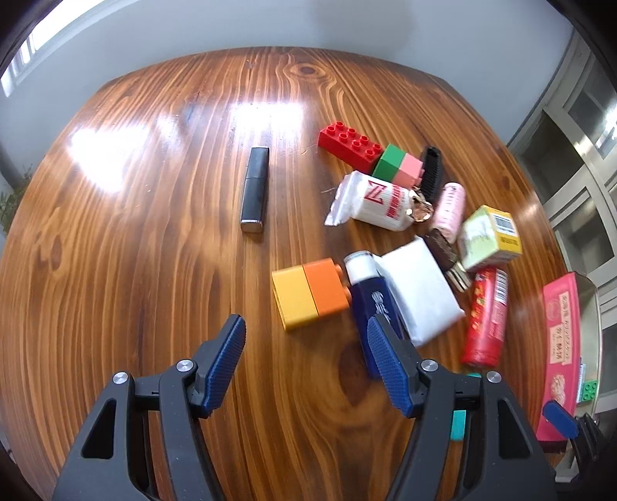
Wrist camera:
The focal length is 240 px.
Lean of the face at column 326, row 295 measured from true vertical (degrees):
89 degrees
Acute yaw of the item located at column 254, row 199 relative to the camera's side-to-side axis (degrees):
88 degrees
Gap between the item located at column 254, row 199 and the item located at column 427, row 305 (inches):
3 in
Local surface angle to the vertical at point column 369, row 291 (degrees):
82 degrees
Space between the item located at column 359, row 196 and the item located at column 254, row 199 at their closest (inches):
2 in
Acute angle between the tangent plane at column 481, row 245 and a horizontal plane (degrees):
90 degrees
